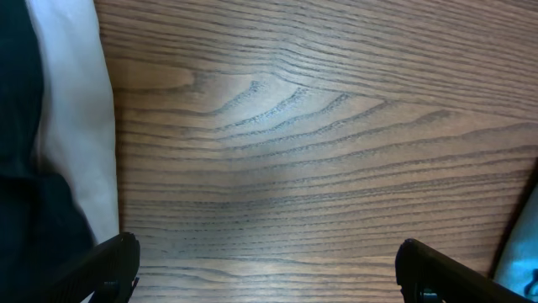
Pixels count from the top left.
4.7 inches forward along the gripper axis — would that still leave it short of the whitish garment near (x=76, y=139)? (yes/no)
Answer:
No.
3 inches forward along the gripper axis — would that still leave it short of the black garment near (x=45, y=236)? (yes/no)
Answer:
No.
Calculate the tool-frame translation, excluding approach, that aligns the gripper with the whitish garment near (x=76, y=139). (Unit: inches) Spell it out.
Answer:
Four inches left; one inch up.
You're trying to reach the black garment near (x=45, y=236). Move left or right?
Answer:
Left.
